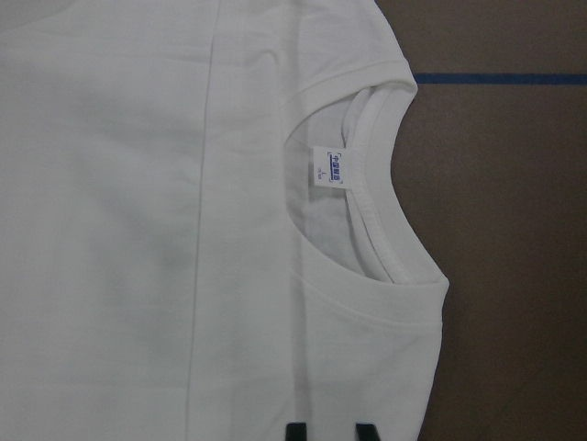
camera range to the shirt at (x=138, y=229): 0.264 metres.
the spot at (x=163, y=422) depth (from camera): 0.216 metres.
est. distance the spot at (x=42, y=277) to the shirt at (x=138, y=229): 0.061 metres.
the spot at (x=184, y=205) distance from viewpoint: 0.270 metres.
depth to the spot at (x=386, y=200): 0.266 metres.
